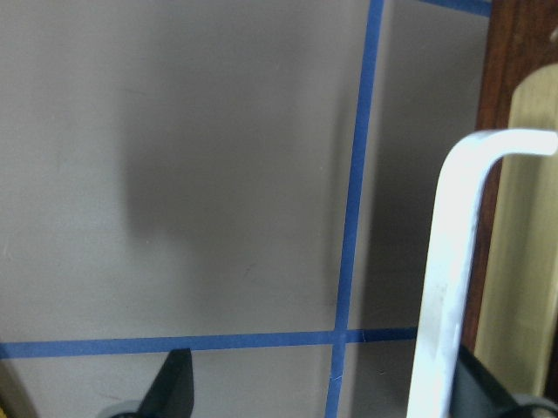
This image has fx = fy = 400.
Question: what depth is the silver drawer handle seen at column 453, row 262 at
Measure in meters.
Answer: 0.133 meters

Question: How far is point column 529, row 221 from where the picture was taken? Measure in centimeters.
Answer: 15.0 centimeters

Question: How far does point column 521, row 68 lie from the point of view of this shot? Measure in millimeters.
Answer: 189 millimeters

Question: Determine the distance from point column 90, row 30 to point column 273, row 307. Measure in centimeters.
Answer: 19.9 centimeters

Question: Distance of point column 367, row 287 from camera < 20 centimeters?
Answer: No

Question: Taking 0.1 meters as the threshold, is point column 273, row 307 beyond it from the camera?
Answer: Yes

